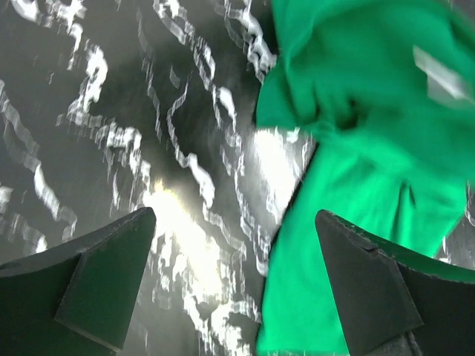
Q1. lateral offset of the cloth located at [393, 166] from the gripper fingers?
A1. 16.6 cm right

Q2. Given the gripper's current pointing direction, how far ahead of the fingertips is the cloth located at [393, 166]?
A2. 12.8 cm

